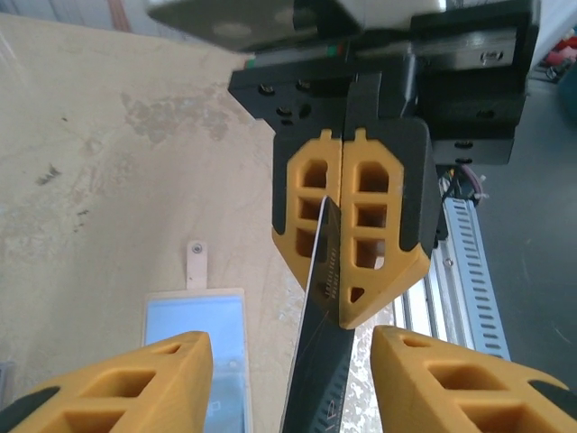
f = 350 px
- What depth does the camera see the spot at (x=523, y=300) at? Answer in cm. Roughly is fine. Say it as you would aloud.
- Forty-three centimetres.
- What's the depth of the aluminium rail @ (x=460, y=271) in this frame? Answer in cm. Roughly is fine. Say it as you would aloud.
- Forty-four centimetres.
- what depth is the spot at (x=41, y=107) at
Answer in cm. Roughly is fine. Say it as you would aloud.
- Forty-nine centimetres.
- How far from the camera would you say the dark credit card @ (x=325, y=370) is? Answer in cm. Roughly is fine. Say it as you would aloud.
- Eleven centimetres.
